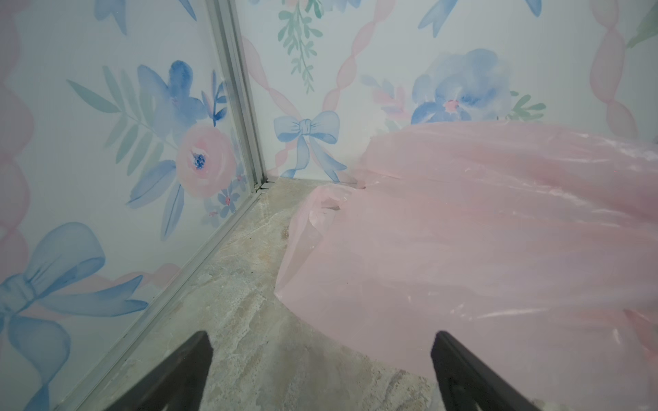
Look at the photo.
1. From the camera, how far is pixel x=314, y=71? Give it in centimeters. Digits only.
42.1
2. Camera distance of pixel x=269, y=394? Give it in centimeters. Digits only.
19.9
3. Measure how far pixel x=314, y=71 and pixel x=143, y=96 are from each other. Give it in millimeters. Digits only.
268
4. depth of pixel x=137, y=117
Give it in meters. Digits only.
0.286
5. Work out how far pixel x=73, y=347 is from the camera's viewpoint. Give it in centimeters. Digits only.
24.7
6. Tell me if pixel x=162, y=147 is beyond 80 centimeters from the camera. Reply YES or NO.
NO
